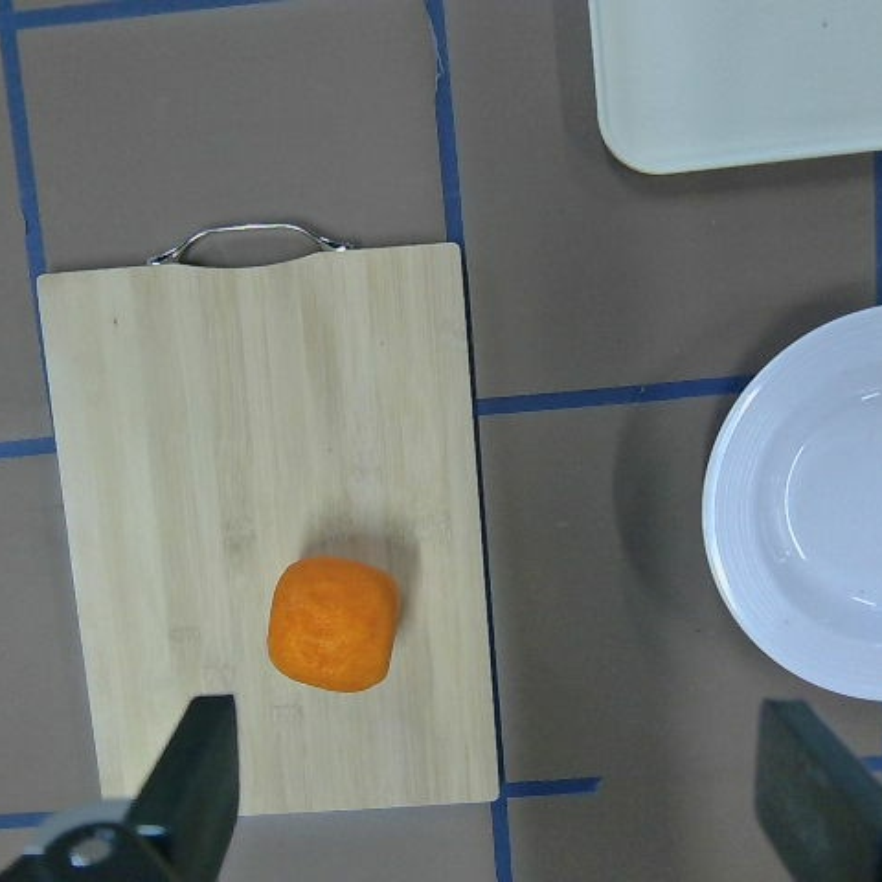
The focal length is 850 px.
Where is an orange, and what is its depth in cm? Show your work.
Pixel: (335, 627)
Endpoints: (320, 689), (346, 560)
Size in pixels = √((346 − 320)² + (689 − 560)²) = 132 px
Actual size ≈ 6.5 cm
Distance from the camera = focal length × actual size ÷ size in pixels = 850 × 6.5 ÷ 132 = 41.9 cm
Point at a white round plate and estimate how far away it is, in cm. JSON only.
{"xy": [857, 502], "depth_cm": 43.7}
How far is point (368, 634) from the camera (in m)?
0.42
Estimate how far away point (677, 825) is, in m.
0.49
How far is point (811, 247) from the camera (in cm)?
42.9
